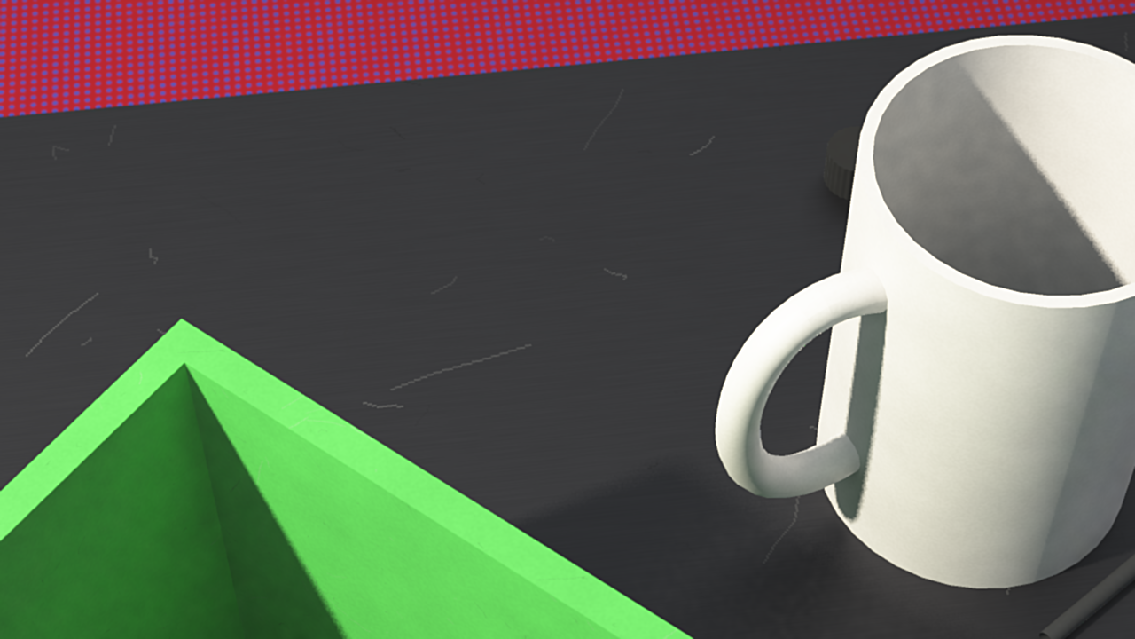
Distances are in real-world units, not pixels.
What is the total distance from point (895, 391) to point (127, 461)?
0.564 ft

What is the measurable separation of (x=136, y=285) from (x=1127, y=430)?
0.26 metres

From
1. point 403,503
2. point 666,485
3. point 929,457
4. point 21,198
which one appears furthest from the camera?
point 21,198

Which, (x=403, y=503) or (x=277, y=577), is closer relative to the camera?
(x=403, y=503)

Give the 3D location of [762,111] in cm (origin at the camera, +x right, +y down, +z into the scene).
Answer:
(5.5, -5.8, 66.2)

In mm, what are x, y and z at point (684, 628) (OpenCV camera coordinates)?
(28, 74, 561)

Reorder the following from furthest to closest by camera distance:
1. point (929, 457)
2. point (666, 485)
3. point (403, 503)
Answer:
point (666, 485) → point (929, 457) → point (403, 503)

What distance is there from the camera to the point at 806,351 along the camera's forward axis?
2.004 feet

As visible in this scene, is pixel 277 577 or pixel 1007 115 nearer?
pixel 277 577

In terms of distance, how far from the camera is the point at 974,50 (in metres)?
0.53

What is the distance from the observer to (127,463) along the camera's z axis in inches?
18.12

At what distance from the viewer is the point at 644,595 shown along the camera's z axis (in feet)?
1.86

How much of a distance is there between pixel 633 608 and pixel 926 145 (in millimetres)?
166

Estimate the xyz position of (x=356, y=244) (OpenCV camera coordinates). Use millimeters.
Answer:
(-57, -20, 633)

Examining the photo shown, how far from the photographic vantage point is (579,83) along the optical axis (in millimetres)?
669

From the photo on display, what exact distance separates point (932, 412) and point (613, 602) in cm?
12.2

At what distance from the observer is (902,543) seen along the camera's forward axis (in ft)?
1.85

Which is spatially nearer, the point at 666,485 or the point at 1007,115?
the point at 1007,115

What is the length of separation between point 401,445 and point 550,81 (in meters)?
0.13

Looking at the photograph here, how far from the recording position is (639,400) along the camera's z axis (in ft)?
1.97

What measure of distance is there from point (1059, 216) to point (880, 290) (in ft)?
0.27

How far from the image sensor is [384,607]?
0.48 meters

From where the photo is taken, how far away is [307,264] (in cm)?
62.9
